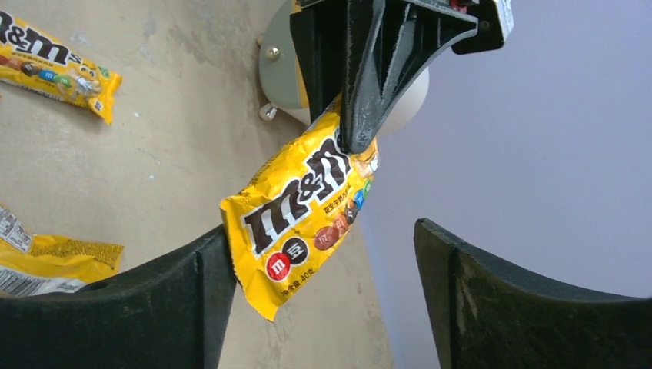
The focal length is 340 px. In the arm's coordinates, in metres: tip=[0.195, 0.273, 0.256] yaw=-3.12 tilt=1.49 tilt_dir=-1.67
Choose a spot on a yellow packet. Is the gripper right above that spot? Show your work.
Yellow packet: at (41, 67)
Going straight down, the gripper lands at: (310, 229)
Gap right in the picture ≈ -0.094 m
Gap up in the picture ≈ 0.166 m
Picture right, in the arm's axes = (cos(yaw), sin(yaw)) = (cos(-3.12), sin(-3.12)) = (-1.000, -0.022)
Picture up, in the arm's axes = (-sin(yaw), cos(yaw)) = (0.022, -1.000)
Move = gap right × picture right + gap up × picture up = -0.094 × (-1.000, -0.022) + 0.166 × (0.022, -1.000) = (0.098, -0.164) m
New position = tip + move = (0.195, 0.273) + (0.098, -0.164) = (0.293, 0.109) m
Distance to move = √(0.098² + (-0.164)²) = 0.191 m
Lined up (within 0.02 m)? 0.191 ≥ 0.02, so no
